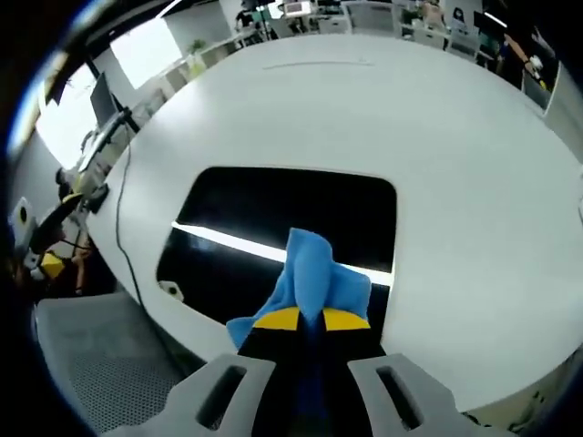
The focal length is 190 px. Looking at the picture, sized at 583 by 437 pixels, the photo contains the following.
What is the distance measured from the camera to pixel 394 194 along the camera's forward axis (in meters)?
0.155

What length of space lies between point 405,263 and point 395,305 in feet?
0.110

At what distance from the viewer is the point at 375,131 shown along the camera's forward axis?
20.0 centimetres

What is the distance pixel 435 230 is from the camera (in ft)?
0.449

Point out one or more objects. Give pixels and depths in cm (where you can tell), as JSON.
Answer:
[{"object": "chair", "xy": [100, 373]}, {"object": "mirror", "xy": [273, 237]}, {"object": "table", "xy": [437, 137], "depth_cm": 18.3}, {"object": "cleaning cloth", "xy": [314, 278], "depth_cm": 10.9}]

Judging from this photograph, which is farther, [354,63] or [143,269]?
[354,63]

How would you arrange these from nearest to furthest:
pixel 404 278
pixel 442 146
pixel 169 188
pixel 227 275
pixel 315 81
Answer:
pixel 404 278 → pixel 227 275 → pixel 442 146 → pixel 169 188 → pixel 315 81

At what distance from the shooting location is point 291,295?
0.113 m

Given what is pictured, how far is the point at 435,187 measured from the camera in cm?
15.4

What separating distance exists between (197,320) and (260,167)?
167mm

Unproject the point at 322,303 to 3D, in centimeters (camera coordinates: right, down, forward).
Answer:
(1.2, 4.6, 10.3)

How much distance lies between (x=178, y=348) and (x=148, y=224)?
174mm

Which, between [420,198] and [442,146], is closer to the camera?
[420,198]

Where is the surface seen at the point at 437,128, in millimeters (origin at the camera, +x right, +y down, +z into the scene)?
(185, -128, 190)

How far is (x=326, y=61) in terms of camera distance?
1.156 ft

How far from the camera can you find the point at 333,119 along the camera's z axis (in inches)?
8.73

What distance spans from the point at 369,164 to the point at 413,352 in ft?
0.573

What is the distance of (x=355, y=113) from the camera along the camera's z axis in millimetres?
223
